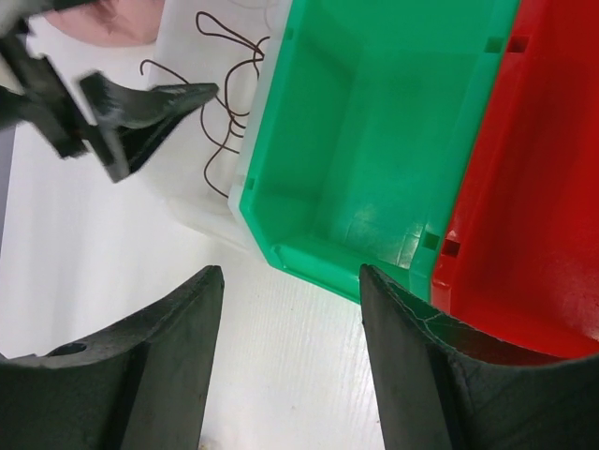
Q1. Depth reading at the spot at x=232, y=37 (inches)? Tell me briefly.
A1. Roughly 13 inches from the viewpoint.

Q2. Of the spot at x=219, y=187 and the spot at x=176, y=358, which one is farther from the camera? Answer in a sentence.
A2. I'd go with the spot at x=219, y=187.

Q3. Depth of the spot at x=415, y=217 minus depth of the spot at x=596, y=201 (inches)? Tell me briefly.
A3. By about 2 inches.

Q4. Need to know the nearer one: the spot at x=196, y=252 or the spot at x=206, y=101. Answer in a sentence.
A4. The spot at x=206, y=101 is nearer.

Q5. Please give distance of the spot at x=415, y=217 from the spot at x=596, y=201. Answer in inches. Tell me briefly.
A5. Just about 4 inches.

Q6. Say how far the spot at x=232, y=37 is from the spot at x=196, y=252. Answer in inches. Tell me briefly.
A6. approx 8 inches

